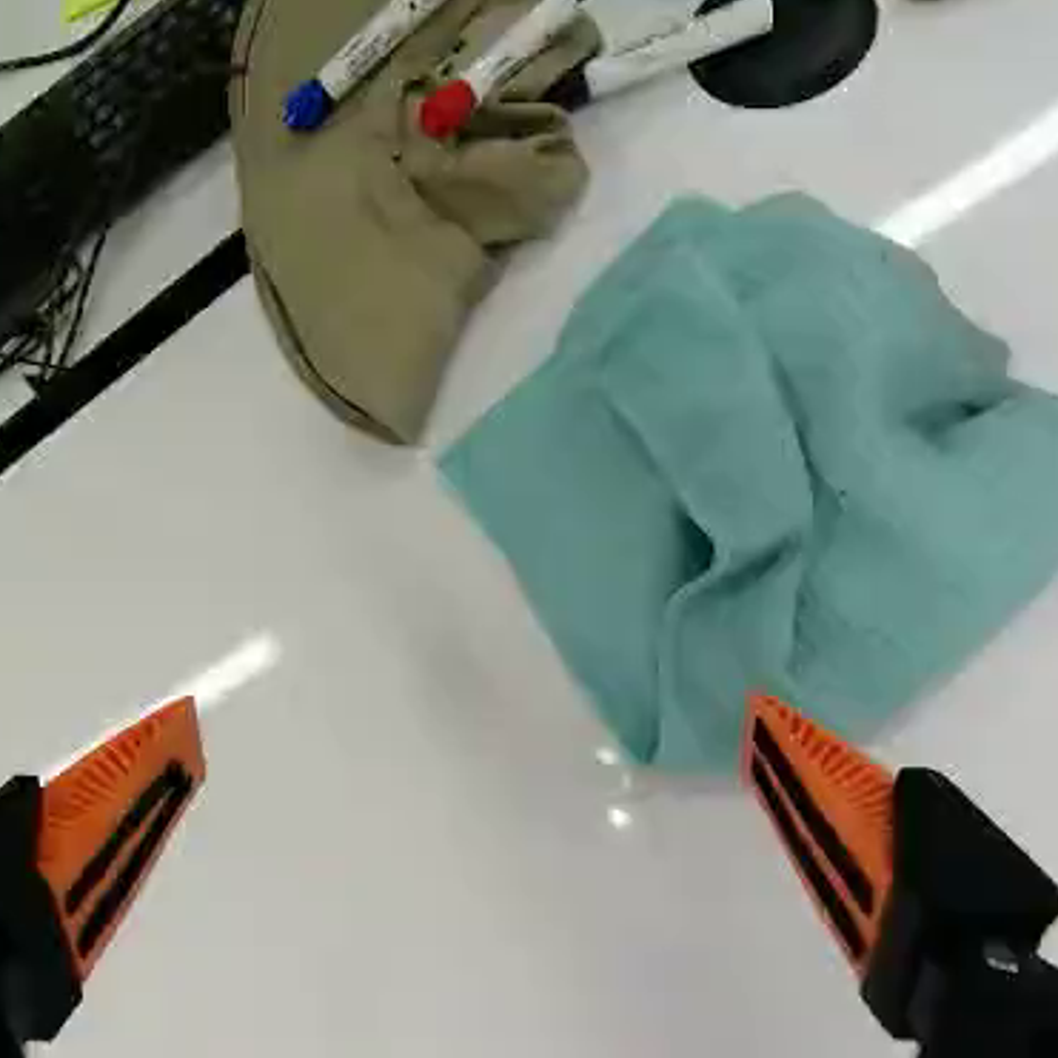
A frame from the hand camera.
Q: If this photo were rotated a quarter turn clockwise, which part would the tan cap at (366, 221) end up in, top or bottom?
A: top
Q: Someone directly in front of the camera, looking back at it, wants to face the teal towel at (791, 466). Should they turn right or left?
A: left
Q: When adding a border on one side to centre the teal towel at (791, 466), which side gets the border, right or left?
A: right
